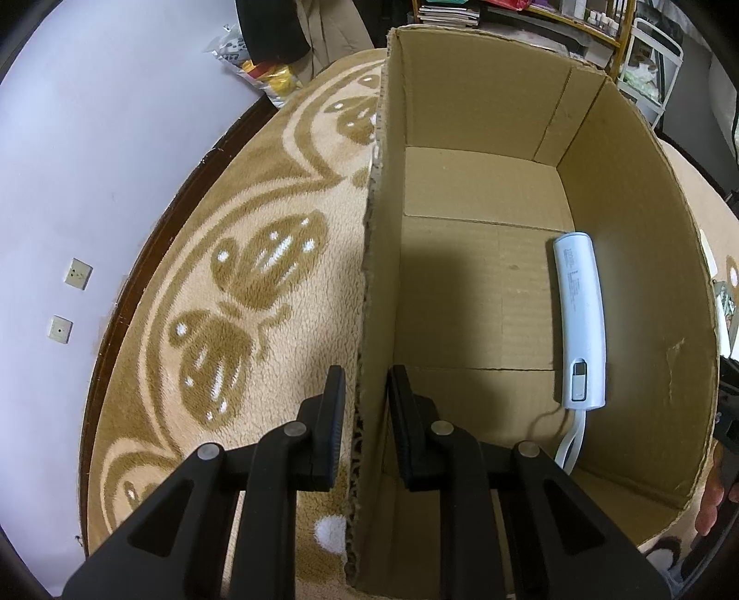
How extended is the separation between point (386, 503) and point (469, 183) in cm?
22.3

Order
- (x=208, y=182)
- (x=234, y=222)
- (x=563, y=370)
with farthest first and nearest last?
1. (x=208, y=182)
2. (x=234, y=222)
3. (x=563, y=370)

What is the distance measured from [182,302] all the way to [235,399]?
115mm

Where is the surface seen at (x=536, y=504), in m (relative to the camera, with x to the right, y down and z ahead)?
(0.040, 0.047, 0.044)

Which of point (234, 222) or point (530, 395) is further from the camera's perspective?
point (234, 222)

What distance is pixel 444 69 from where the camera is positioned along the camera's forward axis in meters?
0.127

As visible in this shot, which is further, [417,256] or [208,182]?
[208,182]

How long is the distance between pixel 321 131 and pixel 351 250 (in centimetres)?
16.6

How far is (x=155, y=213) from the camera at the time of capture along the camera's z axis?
791 millimetres

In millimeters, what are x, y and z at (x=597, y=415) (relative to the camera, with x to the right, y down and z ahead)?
(143, 70, 121)

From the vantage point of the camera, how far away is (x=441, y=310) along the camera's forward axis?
170 mm

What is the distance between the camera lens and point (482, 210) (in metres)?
0.183

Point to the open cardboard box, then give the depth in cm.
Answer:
(480, 106), 15.1 cm

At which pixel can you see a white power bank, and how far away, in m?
(579,318), 0.132 m

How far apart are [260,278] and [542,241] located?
216 mm

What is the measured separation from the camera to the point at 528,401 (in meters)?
0.146

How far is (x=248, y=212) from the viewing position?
0.248 meters

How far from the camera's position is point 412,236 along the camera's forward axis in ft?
0.608

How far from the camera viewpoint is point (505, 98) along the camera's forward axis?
0.136 meters
